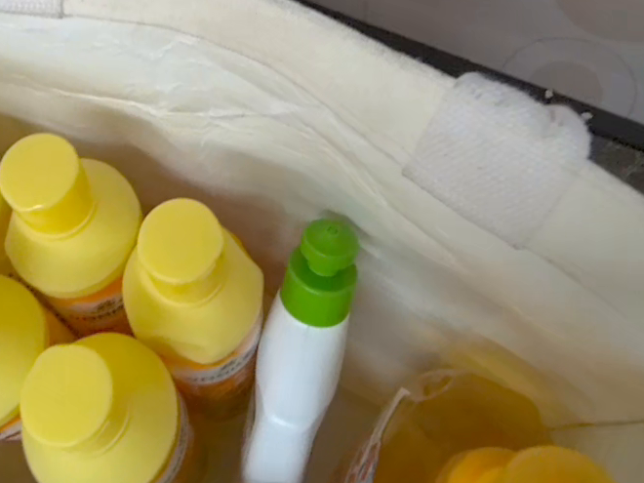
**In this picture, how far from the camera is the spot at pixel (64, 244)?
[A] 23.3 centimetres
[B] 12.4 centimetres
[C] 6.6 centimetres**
[A]

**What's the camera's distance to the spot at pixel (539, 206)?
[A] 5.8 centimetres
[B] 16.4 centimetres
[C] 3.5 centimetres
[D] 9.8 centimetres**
[B]

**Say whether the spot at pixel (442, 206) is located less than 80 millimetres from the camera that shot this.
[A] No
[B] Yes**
[A]

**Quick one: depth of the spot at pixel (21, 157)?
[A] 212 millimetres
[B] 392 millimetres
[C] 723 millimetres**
[A]

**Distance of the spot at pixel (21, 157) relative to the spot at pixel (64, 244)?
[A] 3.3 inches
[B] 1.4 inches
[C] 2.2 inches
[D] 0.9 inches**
[B]

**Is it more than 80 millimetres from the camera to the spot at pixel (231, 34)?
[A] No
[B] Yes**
[B]

